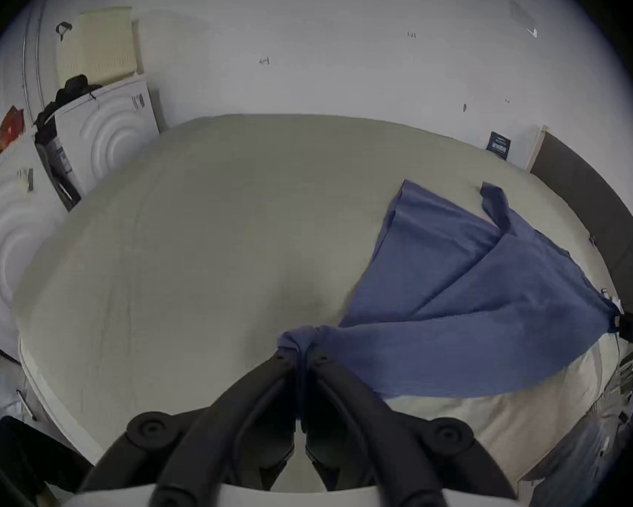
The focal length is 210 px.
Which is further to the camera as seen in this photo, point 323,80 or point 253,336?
point 323,80

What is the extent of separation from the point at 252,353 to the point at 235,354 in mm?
16

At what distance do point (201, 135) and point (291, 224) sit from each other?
0.62m

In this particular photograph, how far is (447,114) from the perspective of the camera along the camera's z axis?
2.493 feet

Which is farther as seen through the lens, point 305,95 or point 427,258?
point 305,95

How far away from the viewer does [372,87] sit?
73.6 centimetres

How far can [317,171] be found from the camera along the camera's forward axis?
38.3 centimetres

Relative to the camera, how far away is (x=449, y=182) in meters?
0.41

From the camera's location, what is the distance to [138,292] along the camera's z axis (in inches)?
7.70

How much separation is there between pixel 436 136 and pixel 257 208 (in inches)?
36.27

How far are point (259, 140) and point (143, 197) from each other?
0.34m

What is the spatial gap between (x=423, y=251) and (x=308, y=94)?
0.92m

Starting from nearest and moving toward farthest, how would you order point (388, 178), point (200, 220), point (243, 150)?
1. point (200, 220)
2. point (388, 178)
3. point (243, 150)

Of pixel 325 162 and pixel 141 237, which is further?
pixel 325 162

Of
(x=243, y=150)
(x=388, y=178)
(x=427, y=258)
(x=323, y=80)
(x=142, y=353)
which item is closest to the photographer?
(x=142, y=353)

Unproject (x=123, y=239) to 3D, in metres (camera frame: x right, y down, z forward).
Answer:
(-0.321, -0.026, 0.250)

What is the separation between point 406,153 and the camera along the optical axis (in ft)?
1.67

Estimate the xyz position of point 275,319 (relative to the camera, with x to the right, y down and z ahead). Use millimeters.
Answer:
(-38, 62, 189)

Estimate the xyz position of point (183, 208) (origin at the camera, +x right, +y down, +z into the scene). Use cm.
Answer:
(-22.2, -7.8, 30.1)

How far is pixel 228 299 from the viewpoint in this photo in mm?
201

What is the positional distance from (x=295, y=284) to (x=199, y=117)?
1.15 m

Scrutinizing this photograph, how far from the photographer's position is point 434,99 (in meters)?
0.72

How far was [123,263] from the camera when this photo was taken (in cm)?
22.0
